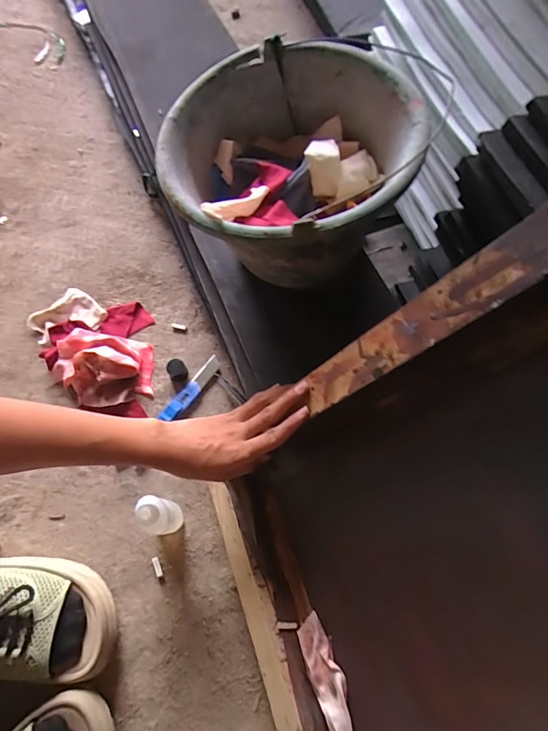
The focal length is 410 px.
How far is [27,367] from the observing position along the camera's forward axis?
21.14 inches

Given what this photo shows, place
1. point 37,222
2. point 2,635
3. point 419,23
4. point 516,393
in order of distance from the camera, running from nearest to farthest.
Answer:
point 516,393 → point 2,635 → point 419,23 → point 37,222

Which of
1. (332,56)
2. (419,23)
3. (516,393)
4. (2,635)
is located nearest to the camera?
(516,393)

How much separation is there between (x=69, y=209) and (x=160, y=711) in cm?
66.7

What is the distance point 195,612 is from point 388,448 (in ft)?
0.936

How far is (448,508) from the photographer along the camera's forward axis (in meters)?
0.327

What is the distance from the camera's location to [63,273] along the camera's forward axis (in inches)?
23.24

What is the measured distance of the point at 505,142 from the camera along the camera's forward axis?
0.339 meters

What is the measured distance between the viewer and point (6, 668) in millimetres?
375

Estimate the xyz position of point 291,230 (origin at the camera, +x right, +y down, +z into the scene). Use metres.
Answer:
(0.015, -0.114, 0.347)

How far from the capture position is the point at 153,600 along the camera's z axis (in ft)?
1.472

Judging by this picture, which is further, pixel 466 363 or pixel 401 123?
pixel 401 123

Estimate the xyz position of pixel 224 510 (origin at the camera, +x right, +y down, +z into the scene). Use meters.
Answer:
(-0.054, 0.158, 0.447)

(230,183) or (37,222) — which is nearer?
(230,183)

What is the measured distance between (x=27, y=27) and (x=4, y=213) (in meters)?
0.435

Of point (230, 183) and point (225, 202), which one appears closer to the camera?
point (225, 202)

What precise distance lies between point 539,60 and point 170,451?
492mm

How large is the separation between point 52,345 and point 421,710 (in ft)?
1.766

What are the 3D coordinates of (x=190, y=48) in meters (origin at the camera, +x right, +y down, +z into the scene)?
(-0.135, -0.515, 0.670)

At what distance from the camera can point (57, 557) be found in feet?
1.510

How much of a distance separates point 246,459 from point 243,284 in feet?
0.784

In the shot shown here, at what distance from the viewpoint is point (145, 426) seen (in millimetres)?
376

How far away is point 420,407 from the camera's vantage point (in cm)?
32.3
